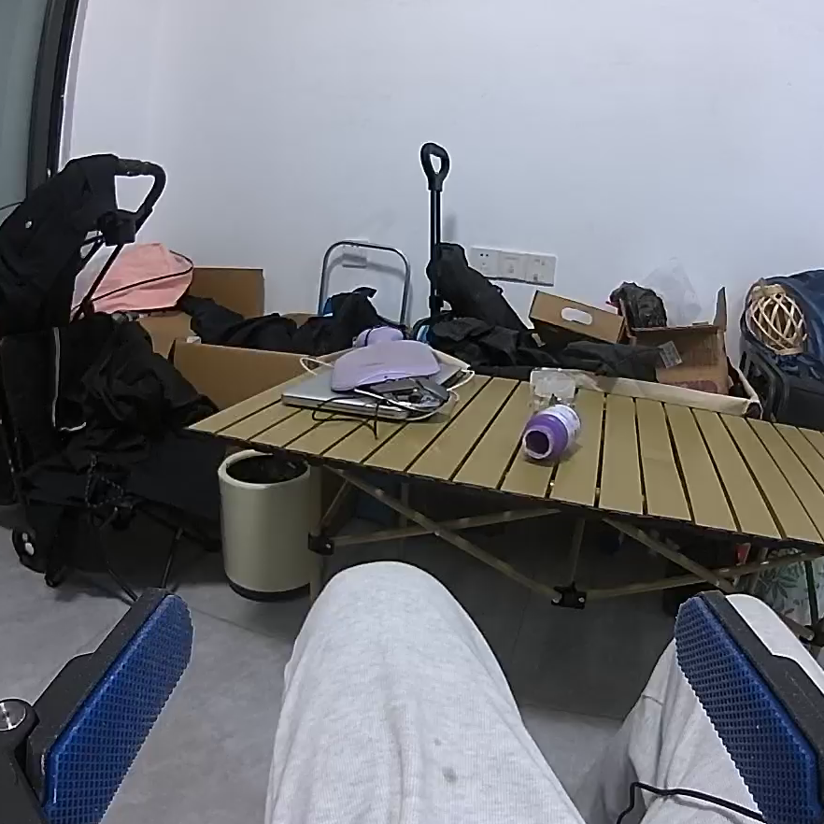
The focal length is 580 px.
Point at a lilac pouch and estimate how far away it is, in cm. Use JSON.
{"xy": [385, 367], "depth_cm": 93.3}
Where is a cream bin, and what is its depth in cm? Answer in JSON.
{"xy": [265, 524], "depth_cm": 110.7}
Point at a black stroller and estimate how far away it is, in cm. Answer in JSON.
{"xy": [63, 356], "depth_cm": 106.2}
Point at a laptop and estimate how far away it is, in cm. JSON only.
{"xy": [354, 404], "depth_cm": 88.2}
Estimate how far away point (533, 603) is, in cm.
123.2
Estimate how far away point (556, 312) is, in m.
1.268
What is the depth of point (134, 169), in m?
1.021
